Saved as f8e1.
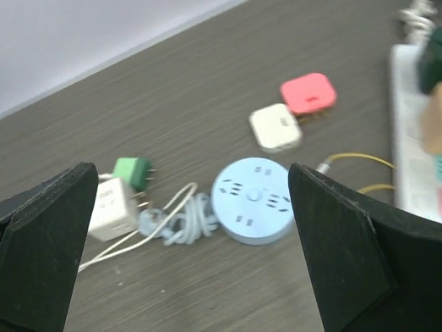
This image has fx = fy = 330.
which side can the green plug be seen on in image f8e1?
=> left
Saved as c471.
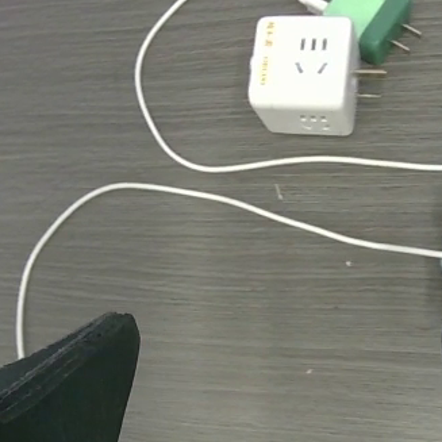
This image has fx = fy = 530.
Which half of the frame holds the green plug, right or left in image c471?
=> right
